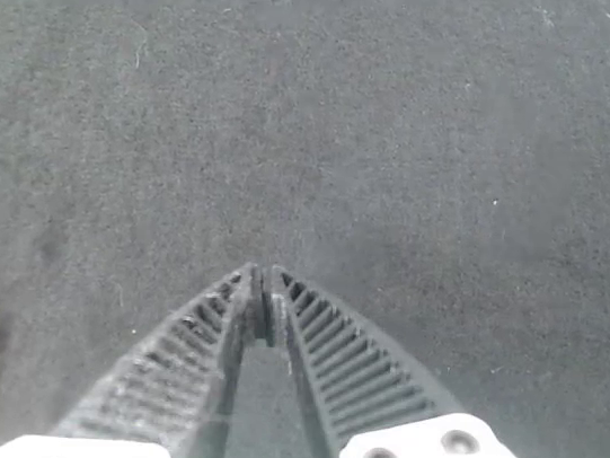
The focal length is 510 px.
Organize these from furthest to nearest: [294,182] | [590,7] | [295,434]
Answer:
[590,7] → [294,182] → [295,434]

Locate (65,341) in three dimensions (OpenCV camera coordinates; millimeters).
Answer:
(-77, 36, 166)

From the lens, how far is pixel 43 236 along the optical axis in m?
0.17

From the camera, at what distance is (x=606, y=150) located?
0.646 feet

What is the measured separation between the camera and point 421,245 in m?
0.18

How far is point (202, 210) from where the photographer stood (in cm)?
18.0

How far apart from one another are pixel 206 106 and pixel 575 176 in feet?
0.46

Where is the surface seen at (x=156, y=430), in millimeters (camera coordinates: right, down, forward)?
(-23, 32, 82)

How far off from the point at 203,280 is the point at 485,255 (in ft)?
0.33

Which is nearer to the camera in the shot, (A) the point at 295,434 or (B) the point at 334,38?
(A) the point at 295,434

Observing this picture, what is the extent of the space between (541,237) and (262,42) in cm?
12.8

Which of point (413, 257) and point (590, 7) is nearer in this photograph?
point (413, 257)

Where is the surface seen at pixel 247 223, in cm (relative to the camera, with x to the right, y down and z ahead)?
(-2.0, -0.2, 18.0)

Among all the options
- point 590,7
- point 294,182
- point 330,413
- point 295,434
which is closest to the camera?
point 330,413

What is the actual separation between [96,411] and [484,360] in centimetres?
13.0

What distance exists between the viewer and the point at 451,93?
0.651 feet

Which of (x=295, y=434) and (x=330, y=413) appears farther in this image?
(x=295, y=434)

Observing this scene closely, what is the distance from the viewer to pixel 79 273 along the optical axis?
172 millimetres

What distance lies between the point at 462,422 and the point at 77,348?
130 millimetres

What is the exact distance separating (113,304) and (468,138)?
141 millimetres

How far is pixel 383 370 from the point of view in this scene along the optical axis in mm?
96

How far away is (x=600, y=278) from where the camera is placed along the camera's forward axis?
0.18 meters

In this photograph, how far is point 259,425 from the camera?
0.16 m
